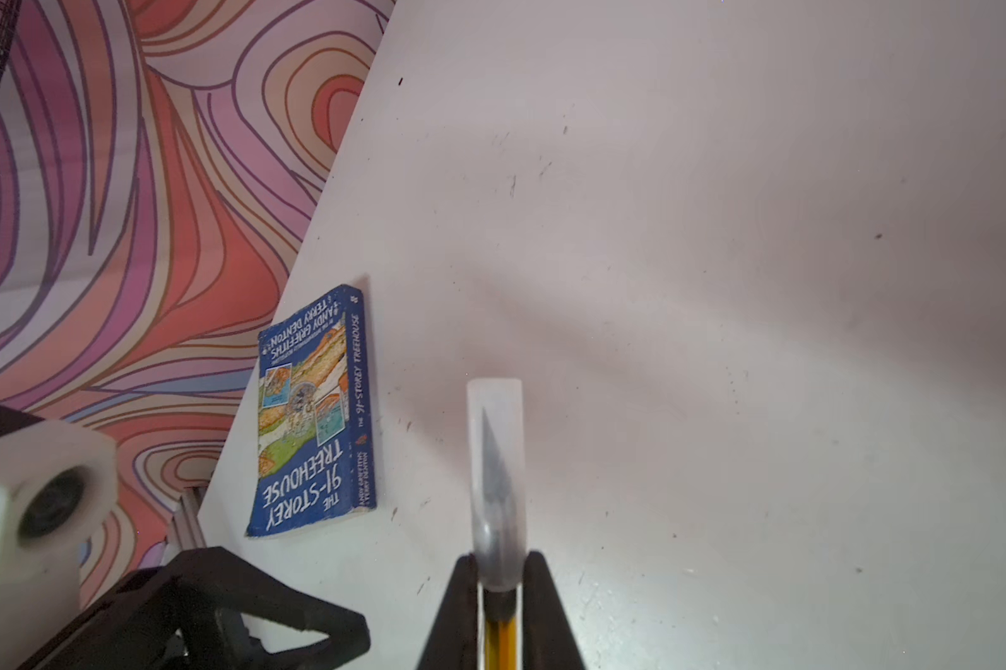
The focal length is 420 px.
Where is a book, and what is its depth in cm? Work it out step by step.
Pixel: (313, 400)
Opposite edges: (303, 309), (311, 523)
Size in pixels = sqrt((311 - 303)**2 + (523 - 309)**2) = 214 px
Actual size ~ 19.4 cm
Depth = focal length * actual size / size in pixels = 420 * 19.4 / 214 = 38.1 cm
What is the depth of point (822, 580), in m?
0.177
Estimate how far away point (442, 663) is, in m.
0.062
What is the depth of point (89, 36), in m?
0.407
